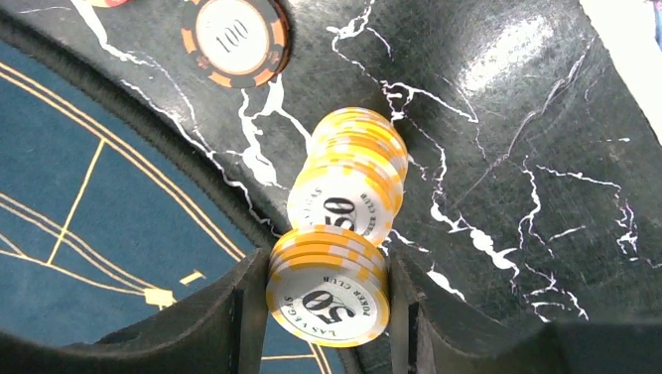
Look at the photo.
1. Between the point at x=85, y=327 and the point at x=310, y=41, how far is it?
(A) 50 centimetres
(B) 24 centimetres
B
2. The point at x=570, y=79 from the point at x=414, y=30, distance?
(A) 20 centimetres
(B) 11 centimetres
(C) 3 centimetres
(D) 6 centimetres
D
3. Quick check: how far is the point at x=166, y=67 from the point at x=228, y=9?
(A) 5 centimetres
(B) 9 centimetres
A
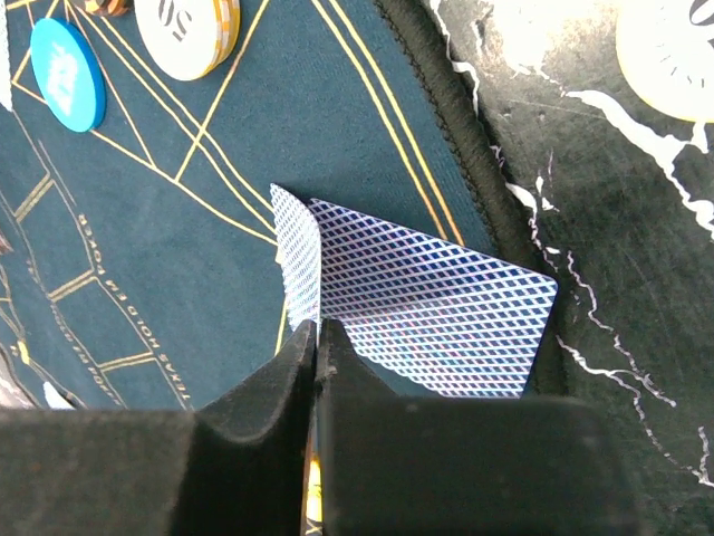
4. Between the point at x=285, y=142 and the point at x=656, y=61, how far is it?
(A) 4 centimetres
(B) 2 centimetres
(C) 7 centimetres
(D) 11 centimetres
D
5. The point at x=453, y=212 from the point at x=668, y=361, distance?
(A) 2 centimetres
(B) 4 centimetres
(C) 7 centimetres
C
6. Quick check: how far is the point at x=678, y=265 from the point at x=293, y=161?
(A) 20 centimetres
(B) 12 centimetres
B
